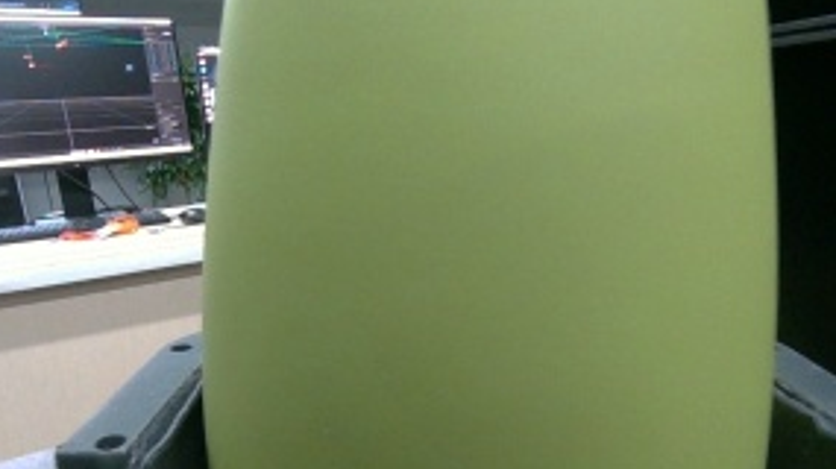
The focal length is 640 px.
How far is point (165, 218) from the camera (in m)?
1.531
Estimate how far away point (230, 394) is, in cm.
6.7
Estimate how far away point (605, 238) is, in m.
0.054
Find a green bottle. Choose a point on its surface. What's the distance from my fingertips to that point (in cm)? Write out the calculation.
Where the fingertips would meet: at (467, 359), depth ~ 11.4 cm
Green bottle: at (488, 326), depth ~ 5.5 cm
Forward = object depth - fingertip depth = 5.5 - 11.4 = -5.9 cm
Right of the fingertips ~ -0.3 cm
Down from the fingertips ~ -0.7 cm
Straight-line distance = sqrt(forward**2 + right**2 + down**2) = sqrt((-5.9)**2 + (-0.3)**2 + (-0.7)**2) = 5.9 cm
